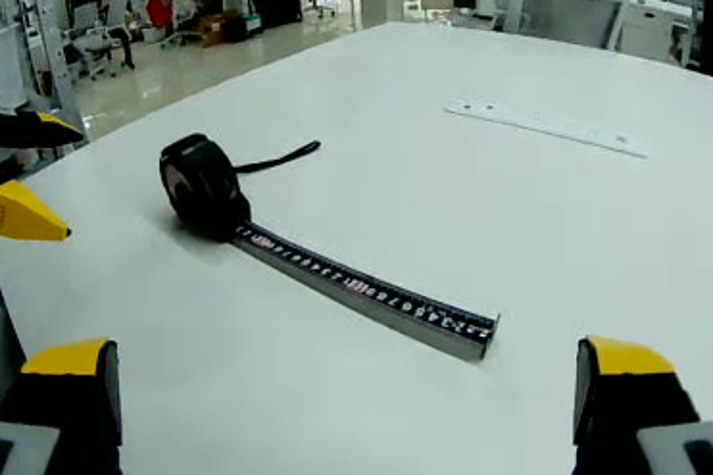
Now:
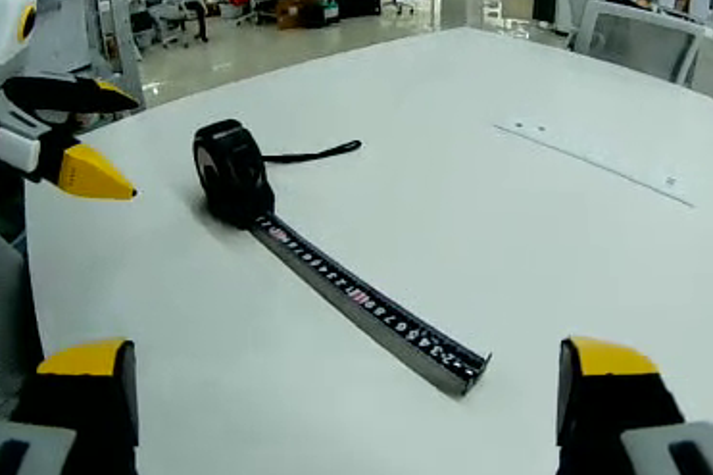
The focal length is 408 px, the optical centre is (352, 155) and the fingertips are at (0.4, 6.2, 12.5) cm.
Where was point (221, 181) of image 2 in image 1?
[196, 197]
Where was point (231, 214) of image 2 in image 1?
[209, 229]
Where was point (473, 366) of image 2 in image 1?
[485, 328]
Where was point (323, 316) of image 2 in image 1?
[322, 310]
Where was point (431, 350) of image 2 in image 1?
[441, 323]
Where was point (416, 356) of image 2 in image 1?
[427, 331]
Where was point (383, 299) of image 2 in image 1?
[382, 284]
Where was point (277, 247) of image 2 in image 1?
[262, 253]
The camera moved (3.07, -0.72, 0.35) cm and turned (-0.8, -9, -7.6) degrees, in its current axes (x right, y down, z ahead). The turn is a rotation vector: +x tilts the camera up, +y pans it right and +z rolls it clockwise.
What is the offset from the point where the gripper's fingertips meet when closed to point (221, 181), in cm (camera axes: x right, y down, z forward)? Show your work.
Match in image 1: (196, 197)
Lens distortion: too large to triangulate
Depth by eye ~ 35.2 cm
Right of the camera ~ -11.7 cm
Down from the camera ~ 2.3 cm
From the fingertips = (right, down, depth) - fingertips = (-11.7, 2.3, 35.2) - (0.4, 6.2, 12.5) = (-12.1, -3.9, 22.7) cm
If I closed now, would that point be between the fingertips? no
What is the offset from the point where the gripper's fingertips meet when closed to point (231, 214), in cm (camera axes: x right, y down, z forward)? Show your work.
Match in image 1: (209, 229)
Lens distortion: too large to triangulate
Depth by eye ~ 36.1 cm
Right of the camera ~ -11.1 cm
Down from the camera ~ 5.4 cm
From the fingertips = (right, down, depth) - fingertips = (-11.1, 5.4, 36.1) - (0.4, 6.2, 12.5) = (-11.5, -0.8, 23.6) cm
If I closed now, would that point be between the fingertips? no
